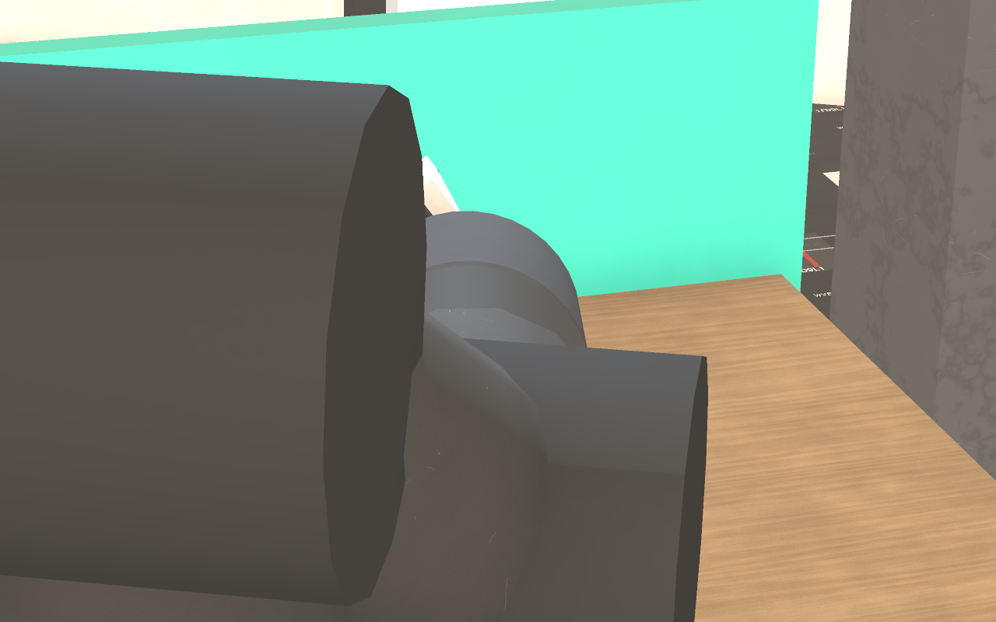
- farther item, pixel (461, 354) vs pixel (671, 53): Pixel (671, 53).
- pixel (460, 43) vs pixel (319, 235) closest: Pixel (319, 235).
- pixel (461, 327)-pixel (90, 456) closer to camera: Pixel (90, 456).
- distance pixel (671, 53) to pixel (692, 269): 125 millimetres.
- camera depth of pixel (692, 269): 1357 millimetres.
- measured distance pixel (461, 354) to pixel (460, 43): 753 millimetres.
